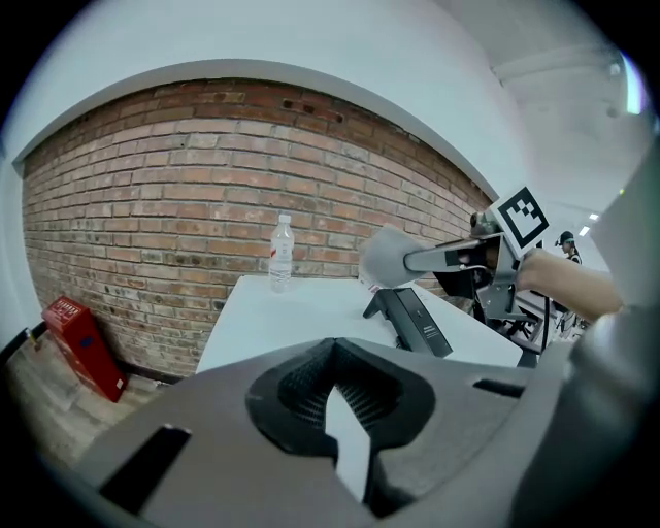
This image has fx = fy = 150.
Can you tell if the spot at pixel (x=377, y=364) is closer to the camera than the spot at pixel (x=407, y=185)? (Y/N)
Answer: Y.
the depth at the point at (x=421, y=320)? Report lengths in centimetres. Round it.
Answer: 31 centimeters, roughly.
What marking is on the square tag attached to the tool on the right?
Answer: A black-and-white blocky code
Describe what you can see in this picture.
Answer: A wide-angle view past a gripper shows a white table with a clear plastic bottle and a dark device on it, a second gripper tool on the right, and a brick wall behind with a red box on the floor to the left.
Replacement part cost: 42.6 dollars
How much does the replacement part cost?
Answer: The replacement part costs 42.6 dollars.
